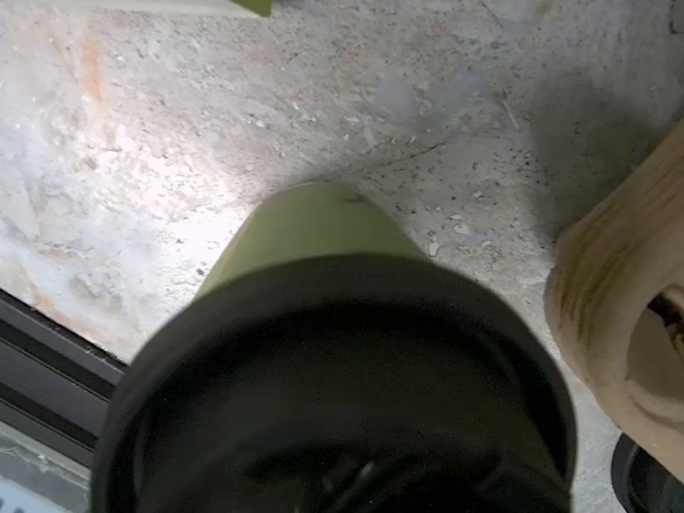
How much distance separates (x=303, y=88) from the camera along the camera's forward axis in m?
0.171

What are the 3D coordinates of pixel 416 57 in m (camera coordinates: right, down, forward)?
(0.025, -0.065, 0.168)

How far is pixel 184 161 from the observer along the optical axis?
17.9 centimetres

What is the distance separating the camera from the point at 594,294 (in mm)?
131

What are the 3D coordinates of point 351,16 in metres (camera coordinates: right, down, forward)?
(0.003, -0.076, 0.163)

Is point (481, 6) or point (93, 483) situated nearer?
point (93, 483)

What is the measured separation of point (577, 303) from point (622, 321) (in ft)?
0.048

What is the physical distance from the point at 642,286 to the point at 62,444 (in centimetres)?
24.2

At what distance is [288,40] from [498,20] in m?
0.071

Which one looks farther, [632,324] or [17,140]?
[17,140]

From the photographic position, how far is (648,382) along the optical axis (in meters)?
0.133

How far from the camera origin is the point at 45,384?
211 millimetres

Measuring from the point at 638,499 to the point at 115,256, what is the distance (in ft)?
0.839

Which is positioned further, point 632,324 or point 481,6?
point 481,6

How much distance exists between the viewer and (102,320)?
0.660 feet

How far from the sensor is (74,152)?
0.582 ft

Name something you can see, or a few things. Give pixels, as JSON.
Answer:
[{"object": "black sip lid", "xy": [327, 444]}, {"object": "takeout coffee", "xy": [311, 239]}]

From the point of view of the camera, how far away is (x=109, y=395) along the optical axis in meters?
0.214
